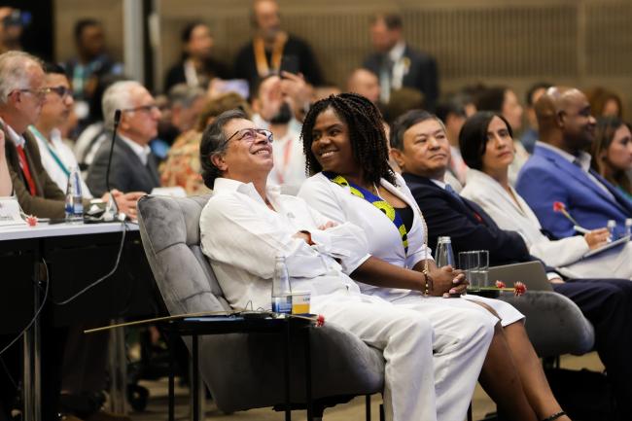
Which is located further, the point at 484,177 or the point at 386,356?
the point at 484,177

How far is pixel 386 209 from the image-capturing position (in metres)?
8.61

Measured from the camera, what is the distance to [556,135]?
1164 centimetres

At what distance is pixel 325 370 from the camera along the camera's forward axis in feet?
23.9

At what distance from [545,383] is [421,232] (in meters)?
0.91

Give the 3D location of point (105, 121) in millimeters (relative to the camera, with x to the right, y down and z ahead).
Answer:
(-1211, -515, 12392)

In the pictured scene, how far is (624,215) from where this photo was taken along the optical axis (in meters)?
11.4

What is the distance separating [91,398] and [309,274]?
2617 mm

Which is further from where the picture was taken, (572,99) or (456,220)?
(572,99)

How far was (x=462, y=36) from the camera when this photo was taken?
20798 millimetres

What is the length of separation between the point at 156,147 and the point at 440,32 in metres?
5.67

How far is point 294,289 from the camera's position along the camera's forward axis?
304 inches

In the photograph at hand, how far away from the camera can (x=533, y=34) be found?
20609 millimetres

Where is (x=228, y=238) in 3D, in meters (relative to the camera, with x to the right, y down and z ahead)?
(-0.31, 0.10, 7.69)

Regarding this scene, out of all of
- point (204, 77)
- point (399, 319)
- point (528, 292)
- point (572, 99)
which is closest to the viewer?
point (399, 319)

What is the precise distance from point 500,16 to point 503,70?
54cm

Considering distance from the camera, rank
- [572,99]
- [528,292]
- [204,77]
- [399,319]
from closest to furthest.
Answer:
[399,319]
[528,292]
[572,99]
[204,77]

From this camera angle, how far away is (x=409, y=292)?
8.49 m

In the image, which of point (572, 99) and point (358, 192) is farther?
point (572, 99)

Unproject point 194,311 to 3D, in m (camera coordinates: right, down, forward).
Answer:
(-0.42, 0.35, 7.44)

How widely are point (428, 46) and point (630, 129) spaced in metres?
8.10

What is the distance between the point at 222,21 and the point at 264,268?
1370 cm

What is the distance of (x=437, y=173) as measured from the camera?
9.86m
